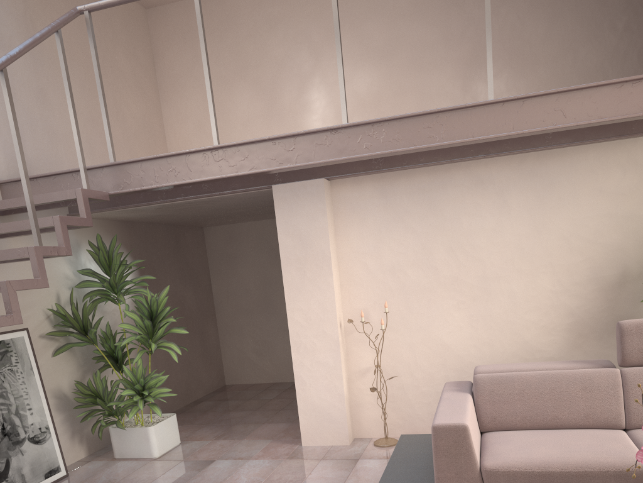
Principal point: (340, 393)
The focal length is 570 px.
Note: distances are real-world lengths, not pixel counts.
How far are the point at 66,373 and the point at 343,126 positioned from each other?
3.02 metres

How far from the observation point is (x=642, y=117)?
3.12m

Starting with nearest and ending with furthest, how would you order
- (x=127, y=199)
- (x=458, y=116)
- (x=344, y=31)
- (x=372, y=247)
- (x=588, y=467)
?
(x=588, y=467) < (x=458, y=116) < (x=372, y=247) < (x=127, y=199) < (x=344, y=31)

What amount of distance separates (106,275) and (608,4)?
5.03 meters

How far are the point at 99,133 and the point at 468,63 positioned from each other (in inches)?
140

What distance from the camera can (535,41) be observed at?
5295mm

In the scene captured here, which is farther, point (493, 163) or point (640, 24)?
point (640, 24)

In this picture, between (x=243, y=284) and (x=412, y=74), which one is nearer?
(x=412, y=74)

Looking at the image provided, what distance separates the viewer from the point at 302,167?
3620mm

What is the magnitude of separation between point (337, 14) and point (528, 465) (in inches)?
110

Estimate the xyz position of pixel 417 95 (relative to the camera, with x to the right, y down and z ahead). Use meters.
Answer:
(0.77, -2.96, 5.65)

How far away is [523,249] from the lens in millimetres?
4062

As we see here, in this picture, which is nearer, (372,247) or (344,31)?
(372,247)

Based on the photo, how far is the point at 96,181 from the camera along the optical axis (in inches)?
157

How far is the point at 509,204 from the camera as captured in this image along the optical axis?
4.01m

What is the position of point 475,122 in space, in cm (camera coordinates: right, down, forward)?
(78, -157, 331)

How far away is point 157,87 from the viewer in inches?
246

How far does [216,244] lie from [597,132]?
470 cm

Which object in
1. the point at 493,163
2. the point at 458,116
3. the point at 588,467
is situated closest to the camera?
the point at 588,467

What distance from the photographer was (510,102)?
3.24m

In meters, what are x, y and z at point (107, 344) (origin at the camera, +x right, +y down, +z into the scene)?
(-1.96, -0.41, 4.77)

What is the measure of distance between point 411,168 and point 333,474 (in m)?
2.25

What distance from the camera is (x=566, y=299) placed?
407 centimetres
